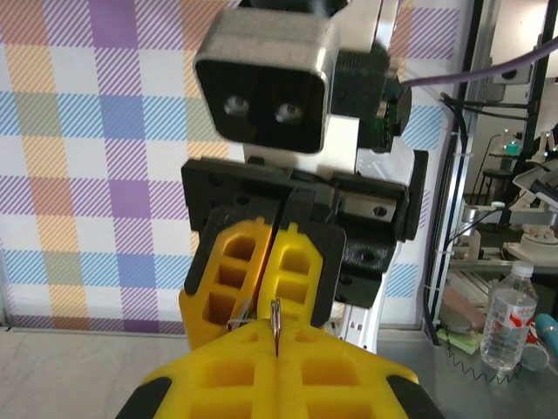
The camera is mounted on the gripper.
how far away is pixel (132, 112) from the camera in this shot around 704 millimeters
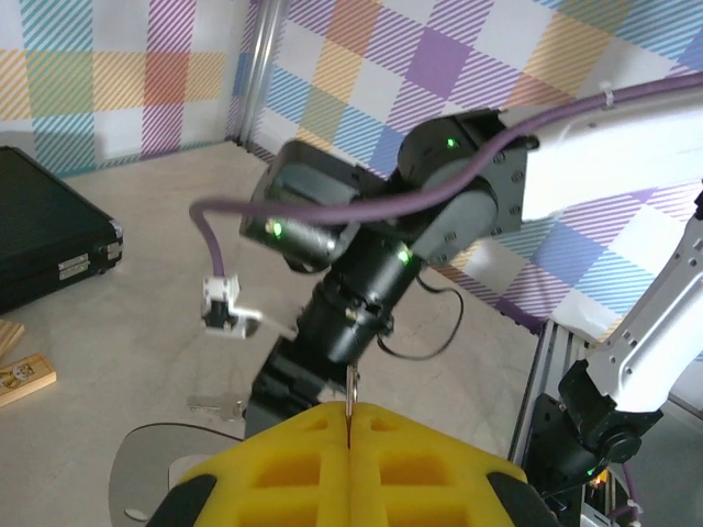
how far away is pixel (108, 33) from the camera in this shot around 597 millimeters
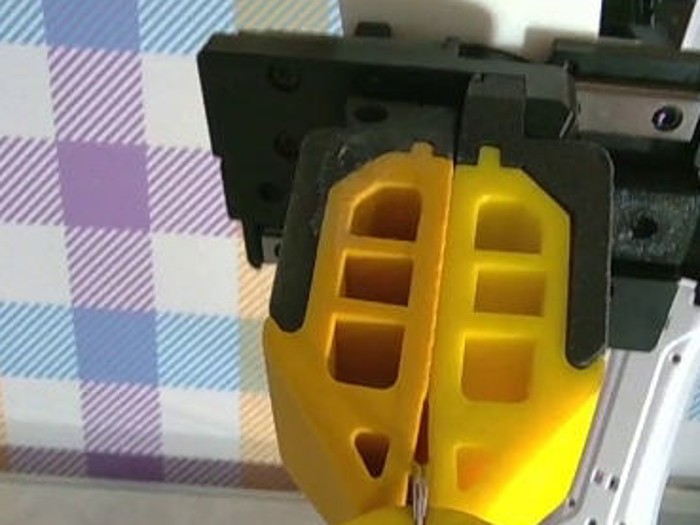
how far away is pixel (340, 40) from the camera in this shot around 144 millimeters
